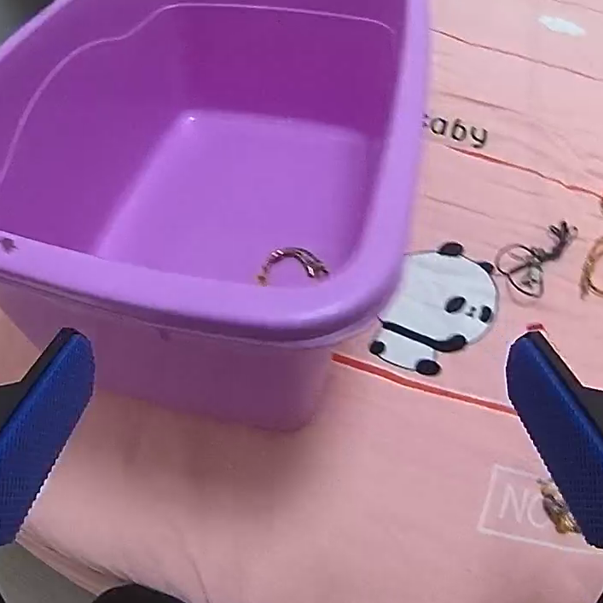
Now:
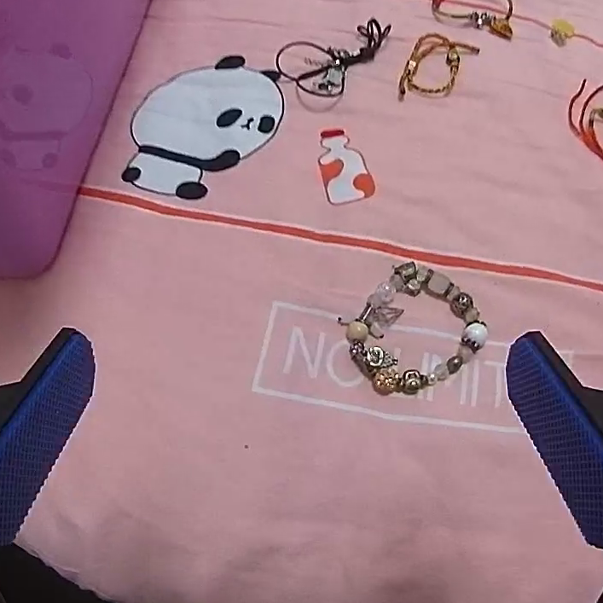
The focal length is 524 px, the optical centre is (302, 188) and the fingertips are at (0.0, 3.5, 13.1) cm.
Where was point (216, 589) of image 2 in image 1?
out of view
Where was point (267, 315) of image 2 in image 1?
[489, 475]
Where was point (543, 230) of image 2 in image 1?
out of view
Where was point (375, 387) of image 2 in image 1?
[558, 528]
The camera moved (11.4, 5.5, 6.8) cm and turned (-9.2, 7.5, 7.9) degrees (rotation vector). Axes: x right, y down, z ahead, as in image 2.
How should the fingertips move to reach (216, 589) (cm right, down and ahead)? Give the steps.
Same point in image 1: out of view, so can't triangulate
Depth: about 17.3 cm
Right of the camera: about -3.7 cm
Down from the camera: about 17.1 cm
Offset = (right, down, depth) - fingertips = (-3.7, 17.1, 17.3) - (0.0, 3.5, 13.1) = (-3.7, 13.6, 4.2) cm
Would closing now pinch that exact spot? no
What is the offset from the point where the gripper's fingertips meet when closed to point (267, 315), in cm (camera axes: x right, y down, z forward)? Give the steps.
Same point in image 1: (489, 475)
Lens distortion: too large to triangulate
Depth: about 24.4 cm
Right of the camera: about -1.7 cm
Down from the camera: about 6.1 cm
Offset = (right, down, depth) - fingertips = (-1.7, 6.1, 24.4) - (0.0, 3.5, 13.1) = (-1.7, 2.6, 11.3) cm
Would closing now pinch that exact spot? no
